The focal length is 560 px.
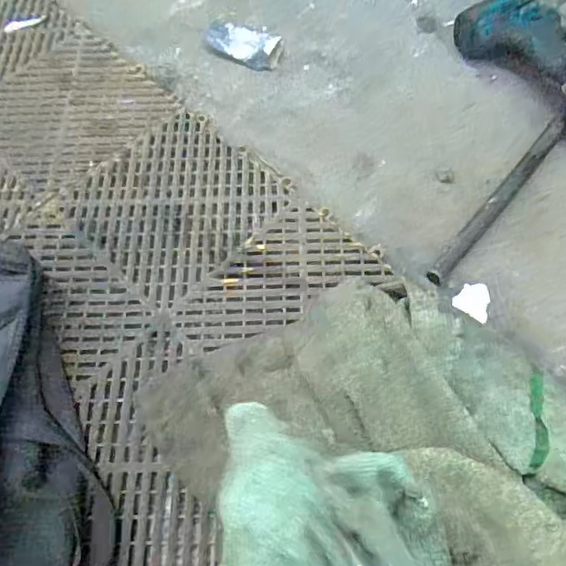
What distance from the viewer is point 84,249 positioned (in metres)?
0.587

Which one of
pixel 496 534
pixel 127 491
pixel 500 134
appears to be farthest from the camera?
pixel 500 134

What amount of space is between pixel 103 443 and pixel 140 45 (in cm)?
50.5

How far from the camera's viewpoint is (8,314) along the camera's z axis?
501 millimetres

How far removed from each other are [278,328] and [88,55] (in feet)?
1.460

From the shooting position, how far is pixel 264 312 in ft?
1.821

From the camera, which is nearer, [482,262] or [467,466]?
[467,466]

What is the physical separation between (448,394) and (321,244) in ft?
0.692

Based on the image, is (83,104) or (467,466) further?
(83,104)

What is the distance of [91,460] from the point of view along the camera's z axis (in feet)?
1.604

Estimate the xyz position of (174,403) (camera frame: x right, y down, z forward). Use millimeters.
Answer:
(-98, 109, 505)

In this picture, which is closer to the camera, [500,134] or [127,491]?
[127,491]

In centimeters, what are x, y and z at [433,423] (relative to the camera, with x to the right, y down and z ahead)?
(11.7, 11.0, 43.6)

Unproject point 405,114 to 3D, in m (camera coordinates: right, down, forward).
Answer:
(0.149, -0.204, 0.677)

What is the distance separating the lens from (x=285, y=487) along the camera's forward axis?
31.5 centimetres

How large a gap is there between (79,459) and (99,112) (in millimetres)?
410

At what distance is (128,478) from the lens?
0.487 m

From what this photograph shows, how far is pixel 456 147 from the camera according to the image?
650mm

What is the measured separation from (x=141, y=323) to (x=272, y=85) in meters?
0.348

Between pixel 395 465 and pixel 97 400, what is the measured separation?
0.291 metres

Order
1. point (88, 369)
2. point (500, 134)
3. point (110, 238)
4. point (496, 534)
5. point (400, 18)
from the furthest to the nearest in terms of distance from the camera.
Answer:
point (400, 18) > point (500, 134) > point (110, 238) > point (88, 369) > point (496, 534)

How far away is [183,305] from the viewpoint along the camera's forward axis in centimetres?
55.9

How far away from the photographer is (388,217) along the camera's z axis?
61.5 cm
